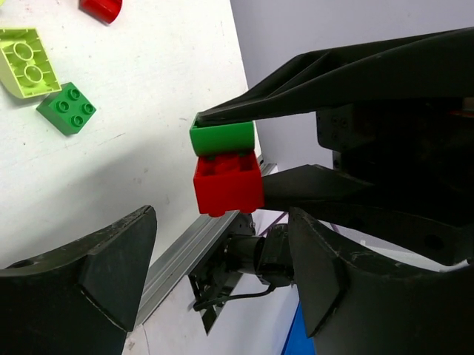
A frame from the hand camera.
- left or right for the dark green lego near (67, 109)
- Left
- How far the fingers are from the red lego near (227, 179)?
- Roughly 2.2 cm
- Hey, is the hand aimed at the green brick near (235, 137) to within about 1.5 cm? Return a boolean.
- False
